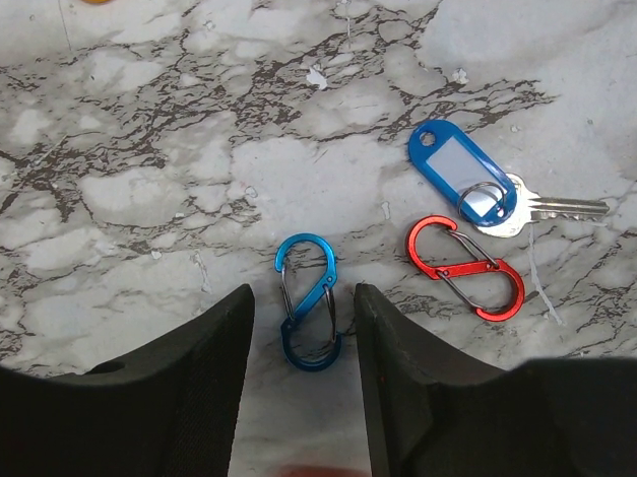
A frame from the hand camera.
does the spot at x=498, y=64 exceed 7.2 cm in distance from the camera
Yep

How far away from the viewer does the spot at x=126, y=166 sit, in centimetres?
15.4 cm

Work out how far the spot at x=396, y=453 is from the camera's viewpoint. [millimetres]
77 mm

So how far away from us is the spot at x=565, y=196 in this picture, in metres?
0.153 m

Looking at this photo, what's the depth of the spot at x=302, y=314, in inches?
6.0 in

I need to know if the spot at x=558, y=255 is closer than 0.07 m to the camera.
Nope

